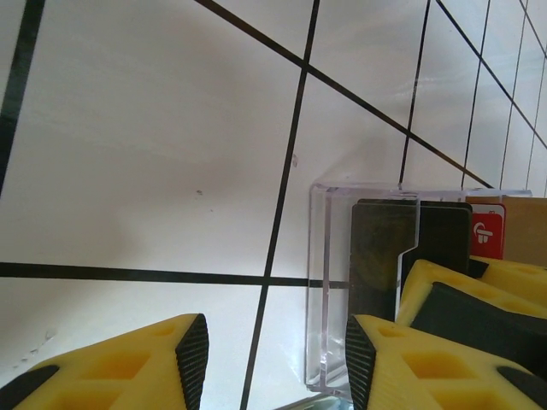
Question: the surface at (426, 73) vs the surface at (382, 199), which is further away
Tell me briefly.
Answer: The surface at (426, 73) is the farther one.

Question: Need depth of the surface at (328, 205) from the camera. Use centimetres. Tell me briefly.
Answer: The camera is 17.4 centimeters from the surface at (328, 205).

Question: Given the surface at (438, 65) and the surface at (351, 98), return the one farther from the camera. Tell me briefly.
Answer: The surface at (438, 65) is the farther one.

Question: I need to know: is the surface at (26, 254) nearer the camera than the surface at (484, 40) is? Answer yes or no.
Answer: yes

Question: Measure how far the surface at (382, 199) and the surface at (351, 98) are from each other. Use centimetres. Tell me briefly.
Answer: Estimated: 5.6 centimeters.

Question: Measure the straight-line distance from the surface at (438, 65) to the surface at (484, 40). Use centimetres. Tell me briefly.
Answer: Roughly 9.6 centimeters.

